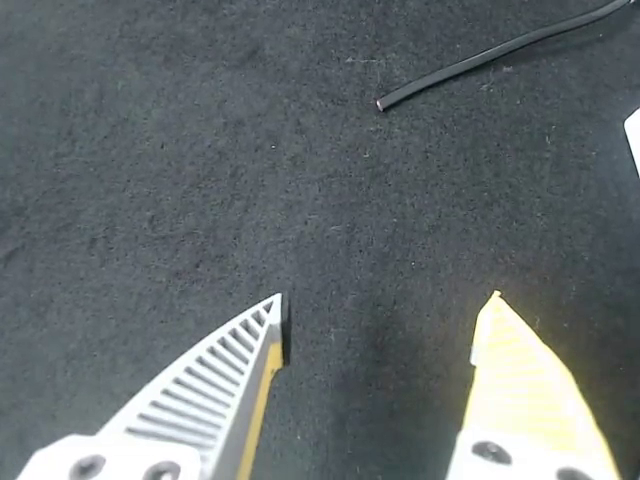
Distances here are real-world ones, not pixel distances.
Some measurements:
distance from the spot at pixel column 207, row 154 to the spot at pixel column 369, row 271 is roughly 8.3 cm
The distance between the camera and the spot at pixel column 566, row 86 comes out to 18.9 cm.
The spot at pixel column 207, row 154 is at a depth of 18.9 cm.
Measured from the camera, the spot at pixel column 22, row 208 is 18.6 cm away.
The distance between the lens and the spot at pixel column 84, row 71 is 20.7 cm.
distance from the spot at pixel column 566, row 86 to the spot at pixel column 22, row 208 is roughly 22.9 cm
